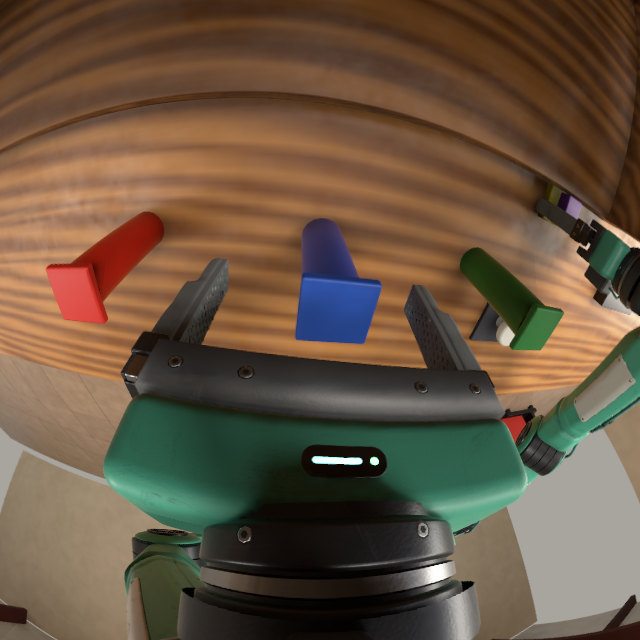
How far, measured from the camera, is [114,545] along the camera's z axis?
9.555ft

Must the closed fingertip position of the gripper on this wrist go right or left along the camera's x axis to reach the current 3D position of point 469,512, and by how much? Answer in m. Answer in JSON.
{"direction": "right", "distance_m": 0.036}

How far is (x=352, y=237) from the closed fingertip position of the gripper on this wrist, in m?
0.15

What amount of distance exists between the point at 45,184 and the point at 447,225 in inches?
20.06

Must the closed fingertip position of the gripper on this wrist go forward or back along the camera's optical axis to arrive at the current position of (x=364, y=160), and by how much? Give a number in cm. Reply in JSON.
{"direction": "forward", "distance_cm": 7.7}

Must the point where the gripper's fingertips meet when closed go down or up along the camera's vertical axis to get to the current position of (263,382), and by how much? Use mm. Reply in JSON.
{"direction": "down", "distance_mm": 37}

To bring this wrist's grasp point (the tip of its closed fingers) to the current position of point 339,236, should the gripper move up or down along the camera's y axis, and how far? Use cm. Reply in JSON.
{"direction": "up", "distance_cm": 5.5}

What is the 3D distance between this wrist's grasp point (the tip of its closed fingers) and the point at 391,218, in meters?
0.17

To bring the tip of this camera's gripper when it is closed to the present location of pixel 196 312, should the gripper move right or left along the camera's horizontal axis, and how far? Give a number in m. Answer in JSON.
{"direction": "left", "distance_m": 0.053}

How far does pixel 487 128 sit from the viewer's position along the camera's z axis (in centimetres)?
18.2

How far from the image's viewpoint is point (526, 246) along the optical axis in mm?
302

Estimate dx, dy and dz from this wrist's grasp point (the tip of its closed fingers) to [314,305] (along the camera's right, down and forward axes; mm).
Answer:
(-4, 12, 9)

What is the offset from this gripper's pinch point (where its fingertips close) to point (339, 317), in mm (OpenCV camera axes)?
(12, 19, 16)

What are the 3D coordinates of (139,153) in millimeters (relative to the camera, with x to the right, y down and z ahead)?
(-188, -173, 209)

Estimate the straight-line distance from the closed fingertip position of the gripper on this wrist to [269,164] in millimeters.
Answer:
158

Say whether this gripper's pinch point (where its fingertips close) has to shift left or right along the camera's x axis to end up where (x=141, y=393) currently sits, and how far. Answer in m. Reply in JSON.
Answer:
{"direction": "left", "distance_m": 0.049}

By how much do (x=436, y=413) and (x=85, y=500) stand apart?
6.96 m

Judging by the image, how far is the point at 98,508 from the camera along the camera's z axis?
3.36 meters

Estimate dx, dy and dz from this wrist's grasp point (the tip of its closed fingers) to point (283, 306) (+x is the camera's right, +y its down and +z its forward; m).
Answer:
(-0.046, 0.004, 0.177)

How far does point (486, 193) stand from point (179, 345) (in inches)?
13.30
